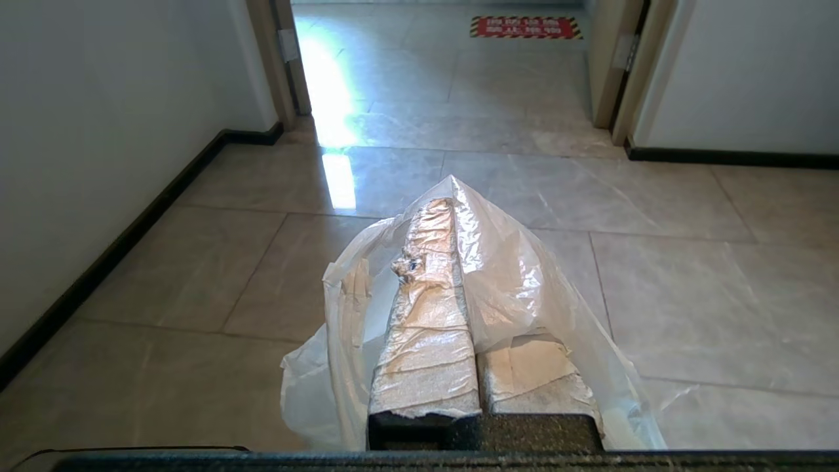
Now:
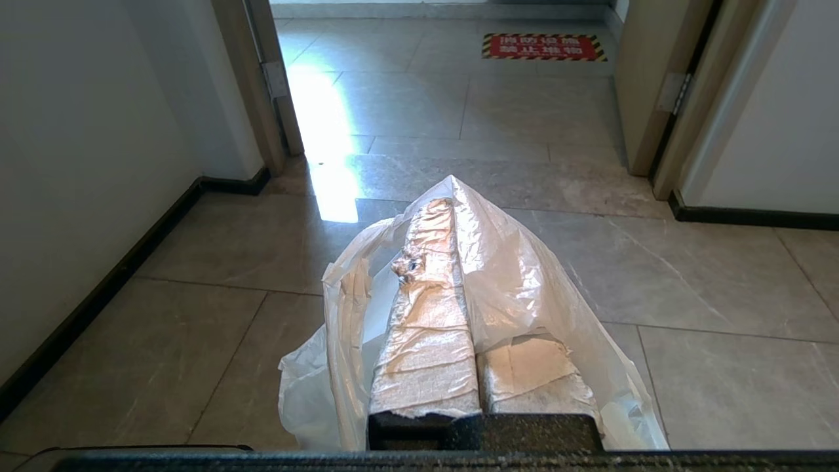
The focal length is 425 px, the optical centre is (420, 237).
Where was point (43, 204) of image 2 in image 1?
[109, 133]
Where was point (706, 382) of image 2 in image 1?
[639, 268]
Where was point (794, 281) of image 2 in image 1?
[718, 201]
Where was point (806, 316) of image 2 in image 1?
[723, 224]
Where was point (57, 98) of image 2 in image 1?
[119, 47]
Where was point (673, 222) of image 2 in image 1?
[626, 161]
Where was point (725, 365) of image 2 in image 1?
[655, 257]
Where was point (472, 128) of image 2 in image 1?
[459, 93]
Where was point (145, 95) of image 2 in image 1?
[181, 53]
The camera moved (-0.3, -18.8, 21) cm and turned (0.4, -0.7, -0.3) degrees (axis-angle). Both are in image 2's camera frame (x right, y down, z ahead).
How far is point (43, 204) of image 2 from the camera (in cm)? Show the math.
In image 1: (109, 133)
Lens distortion: small
With the camera's turn undone = (109, 133) rotated by (-0.4, 0.7, 0.3) degrees = (118, 135)
Disparity in x = 118 - 43 = 75 px
Pixels from centre = 118 - 420 = -302 px
Depth = (focal length × move right - pixels from centre × move ahead) / disparity = (425 × (-0.3) - (-302) × 21) / 75 = (-127.5 - (-6342)) / 75 = 6214.5 / 75 = 82.9 cm
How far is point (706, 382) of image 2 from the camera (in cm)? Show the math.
In image 1: (639, 268)
Lens distortion: small
With the camera's turn undone = (639, 268) rotated by (-0.4, 0.7, 0.3) degrees = (646, 272)
Disparity in y = 272 - 382 = -110 px
Pixels from centre = 272 - 237 = 35 px
Depth = (focal length × move down - pixels from centre × move ahead) / disparity = (425 × (-18.8) - 35 × 21) / (-110) = (-7990 - 735) / (-110) = -8725 / (-110) = 79.3 cm
